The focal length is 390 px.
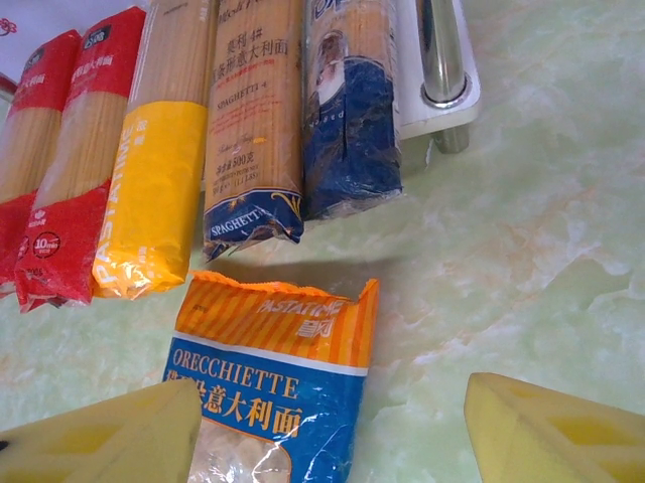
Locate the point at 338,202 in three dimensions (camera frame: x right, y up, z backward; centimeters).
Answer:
(0.7, 2.3, -23.2)

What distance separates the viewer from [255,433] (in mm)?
228

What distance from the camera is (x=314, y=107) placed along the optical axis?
0.248 metres

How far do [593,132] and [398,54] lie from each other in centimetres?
14.7

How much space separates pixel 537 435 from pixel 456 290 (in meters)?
0.219

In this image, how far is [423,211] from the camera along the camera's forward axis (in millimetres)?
300

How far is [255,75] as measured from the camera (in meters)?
0.274

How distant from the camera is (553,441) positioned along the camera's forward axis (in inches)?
2.39

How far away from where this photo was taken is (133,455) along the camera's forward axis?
0.210 ft

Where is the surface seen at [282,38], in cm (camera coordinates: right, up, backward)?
(-3.1, 14.7, -28.1)

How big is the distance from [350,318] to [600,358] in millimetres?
151

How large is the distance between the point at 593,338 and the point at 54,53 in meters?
0.531

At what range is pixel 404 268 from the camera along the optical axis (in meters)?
0.292

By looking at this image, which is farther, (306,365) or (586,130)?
(586,130)

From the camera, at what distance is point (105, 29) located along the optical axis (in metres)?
0.374

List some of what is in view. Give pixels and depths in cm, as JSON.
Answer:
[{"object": "shiny shelf leg", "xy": [441, 49], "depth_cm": 20.8}]

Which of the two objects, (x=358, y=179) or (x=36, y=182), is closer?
(x=358, y=179)

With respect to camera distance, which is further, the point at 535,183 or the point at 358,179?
the point at 535,183
